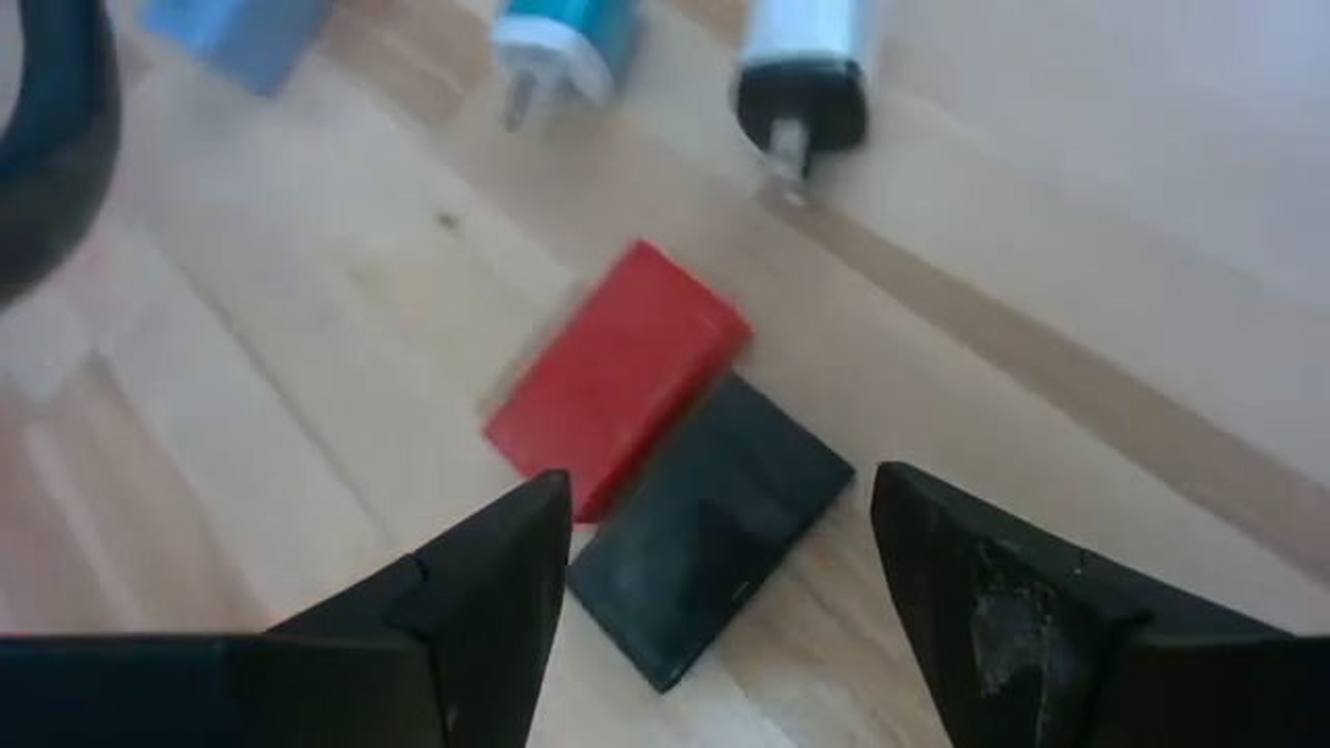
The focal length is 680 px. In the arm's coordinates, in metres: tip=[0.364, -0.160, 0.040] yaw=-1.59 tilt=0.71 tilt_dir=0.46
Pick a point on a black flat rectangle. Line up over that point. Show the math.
Black flat rectangle: pixel (711, 526)
Going straight down, the gripper lands at: (781, 513)
Error right in the image ≈ -0.015 m
Error up in the image ≈ -0.002 m
Image right, in the arm's axes = (cos(yaw), sin(yaw)) = (cos(-1.59), sin(-1.59)) = (-0.019, -1.000)
Image up, in the arm's axes = (-sin(yaw), cos(yaw)) = (1.000, -0.019)
Move = error right × image right + error up × image up = -0.015 × (-0.019, -1.000) + (-0.002) × (1.000, -0.019) = (-0.002, 0.015) m
New position = tip + move = (0.364, -0.160) + (-0.002, 0.015) = (0.362, -0.145) m
Distance to move = √((-0.002)² + 0.015²) = 0.015 m
Lined up before the move (within 0.02 m)? 0.015 < 0.02, so yes
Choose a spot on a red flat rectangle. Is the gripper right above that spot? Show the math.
Red flat rectangle: pixel (620, 375)
Going straight down, the gripper lands at: (781, 513)
Error right in the image ≈ -0.036 m
Error up in the image ≈ 0.033 m
Image right, in the arm's axes = (cos(yaw), sin(yaw)) = (cos(-1.59), sin(-1.59)) = (-0.019, -1.000)
Image up, in the arm's axes = (-sin(yaw), cos(yaw)) = (1.000, -0.019)
Move = error right × image right + error up × image up = -0.036 × (-0.019, -1.000) + 0.033 × (1.000, -0.019) = (0.034, 0.035) m
New position = tip + move = (0.364, -0.160) + (0.034, 0.035) = (0.398, -0.125) m
Distance to move = √(0.034² + 0.035²) = 0.049 m
Lined up (within 0.02 m)? 0.049 ≥ 0.02, so no
